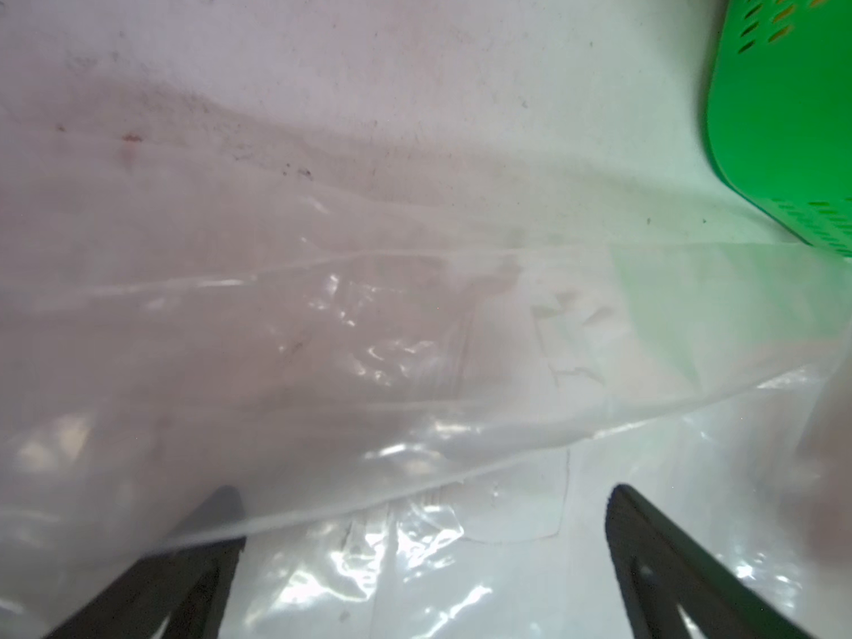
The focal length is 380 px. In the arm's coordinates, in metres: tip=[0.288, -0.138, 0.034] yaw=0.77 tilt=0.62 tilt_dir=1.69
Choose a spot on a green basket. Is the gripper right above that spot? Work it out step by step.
Green basket: at (835, 113)
Going straight down, the gripper lands at: (391, 475)
Offset right in the image ≈ 0.133 m
Offset up in the image ≈ 0.104 m
Image right, in the arm's axes = (cos(yaw), sin(yaw)) = (cos(0.77), sin(0.77)) = (0.718, 0.696)
Image up, in the arm's axes = (-sin(yaw), cos(yaw)) = (-0.696, 0.718)
Move = offset right × image right + offset up × image up = 0.133 × (0.718, 0.696) + 0.104 × (-0.696, 0.718) = (0.023, 0.167) m
Goal = tip + move = (0.288, -0.138) + (0.023, 0.167) = (0.311, 0.029) m
Distance to move = √(0.023² + 0.167²) = 0.169 m
Lined up (within 0.02 m)? 0.169 ≥ 0.02, so no
